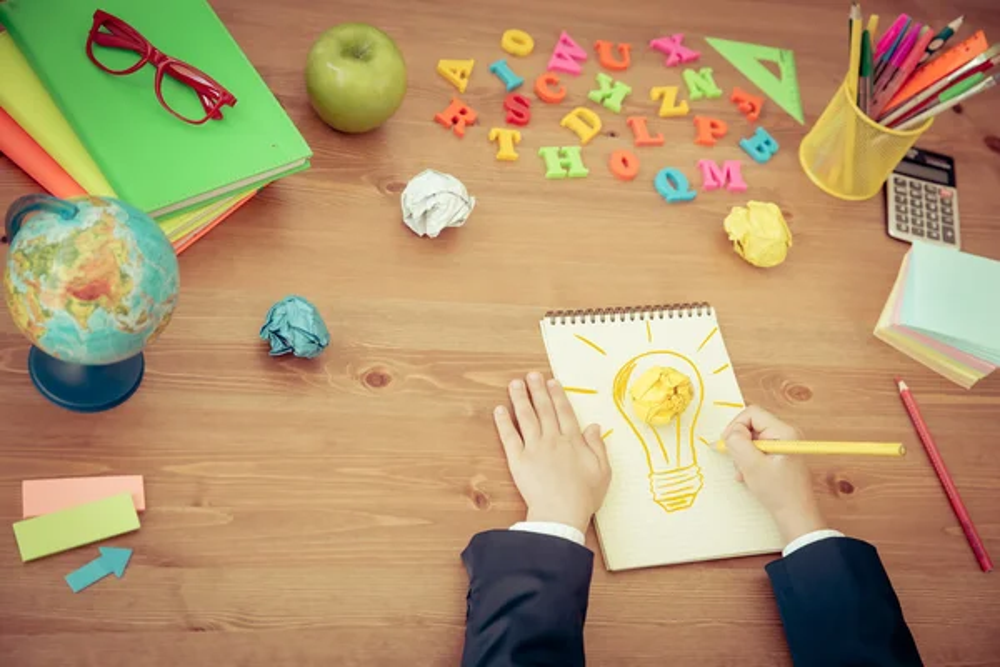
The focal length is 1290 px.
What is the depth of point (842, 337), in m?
1.10
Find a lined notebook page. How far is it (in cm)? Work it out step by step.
Pixel: (662, 447)
Edges: (615, 317), (705, 557)
Size in the image = √((705 − 615)² + (557 − 317)²) = 256 px
True size ≈ 19.7 cm
Distance = focal length × true size / size in the image = 1290 × 19.7 / 256 = 99.3 cm
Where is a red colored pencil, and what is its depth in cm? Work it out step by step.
Pixel: (945, 479)
Edges: (897, 377), (989, 571)
Size in the image = √((989 − 897)² + (571 − 377)²) = 215 px
True size ≈ 16.9 cm
Distance = focal length × true size / size in the image = 1290 × 16.9 / 215 = 101.4 cm
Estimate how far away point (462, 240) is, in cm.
105.4
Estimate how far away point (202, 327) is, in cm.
96.0
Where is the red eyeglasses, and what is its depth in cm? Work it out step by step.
Pixel: (164, 64)
Edges: (90, 27), (220, 110)
Size in the image = √((220 − 90)² + (110 − 27)²) = 154 px
True size ≈ 11.7 cm
Distance = focal length × true size / size in the image = 1290 × 11.7 / 154 = 98.0 cm
